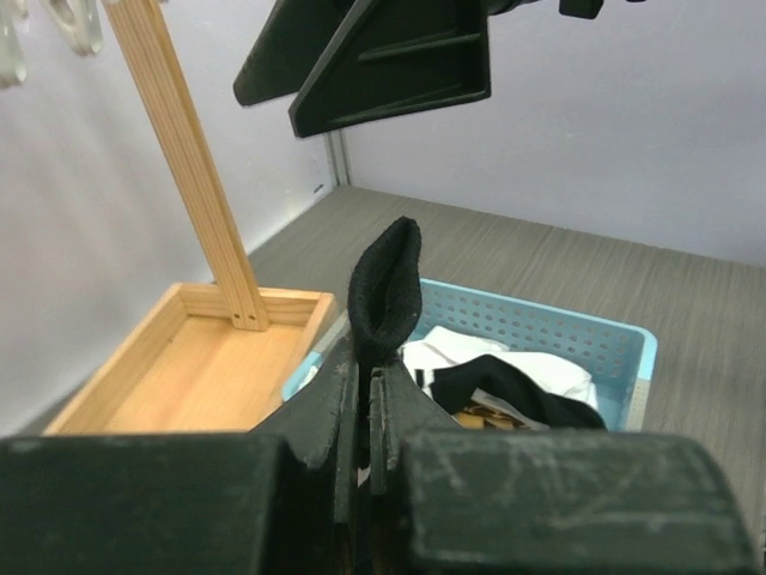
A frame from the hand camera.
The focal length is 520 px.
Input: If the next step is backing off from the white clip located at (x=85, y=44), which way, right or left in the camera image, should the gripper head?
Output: Right
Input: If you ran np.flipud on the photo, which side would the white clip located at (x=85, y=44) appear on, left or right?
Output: Left
